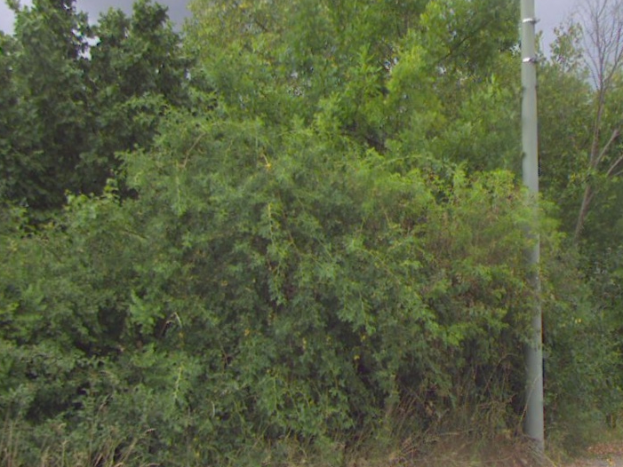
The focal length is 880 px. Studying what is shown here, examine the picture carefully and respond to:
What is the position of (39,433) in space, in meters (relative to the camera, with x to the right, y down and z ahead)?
(-1.64, 1.16, 5.20)

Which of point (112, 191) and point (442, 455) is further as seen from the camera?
point (442, 455)

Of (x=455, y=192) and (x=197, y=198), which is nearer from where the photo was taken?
(x=197, y=198)

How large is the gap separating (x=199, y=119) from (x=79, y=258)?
1359 millimetres

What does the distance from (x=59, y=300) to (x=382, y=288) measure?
218 cm

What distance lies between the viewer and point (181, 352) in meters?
5.62

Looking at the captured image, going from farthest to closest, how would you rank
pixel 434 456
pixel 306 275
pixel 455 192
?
pixel 455 192 > pixel 434 456 > pixel 306 275

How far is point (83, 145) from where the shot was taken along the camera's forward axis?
10.2 metres

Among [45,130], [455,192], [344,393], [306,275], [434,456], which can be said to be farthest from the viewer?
[45,130]

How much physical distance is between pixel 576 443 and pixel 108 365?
495 centimetres

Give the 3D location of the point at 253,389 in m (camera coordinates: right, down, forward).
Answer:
(-0.40, 1.04, 6.02)

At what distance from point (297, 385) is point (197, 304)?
87 centimetres

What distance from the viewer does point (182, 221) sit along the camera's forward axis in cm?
635

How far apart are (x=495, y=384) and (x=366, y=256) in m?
2.65

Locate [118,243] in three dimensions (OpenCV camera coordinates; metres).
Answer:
(-1.48, 0.08, 6.78)

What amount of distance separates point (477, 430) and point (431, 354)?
5.82ft

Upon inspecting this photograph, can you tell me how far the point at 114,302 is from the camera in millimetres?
6173

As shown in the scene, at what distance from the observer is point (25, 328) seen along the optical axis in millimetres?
5751

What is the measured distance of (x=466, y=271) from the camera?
7046mm

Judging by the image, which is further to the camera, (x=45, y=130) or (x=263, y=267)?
(x=45, y=130)

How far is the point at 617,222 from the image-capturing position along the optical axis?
1198 cm

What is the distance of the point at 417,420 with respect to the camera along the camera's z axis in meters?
7.05

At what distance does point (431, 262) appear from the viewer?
733cm
